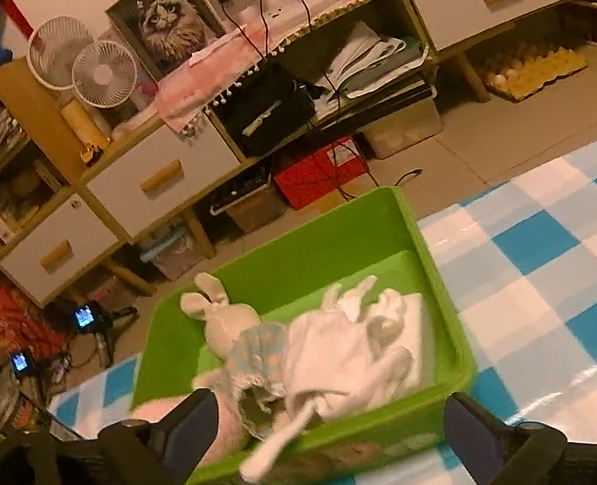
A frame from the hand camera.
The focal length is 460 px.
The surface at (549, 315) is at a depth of 27.1 centimetres.
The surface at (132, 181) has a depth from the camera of 110.3 centimetres.
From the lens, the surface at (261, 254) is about 39.7 centimetres away.
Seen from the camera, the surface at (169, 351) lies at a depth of 39.9 centimetres.
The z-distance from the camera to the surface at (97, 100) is 109.8 centimetres.
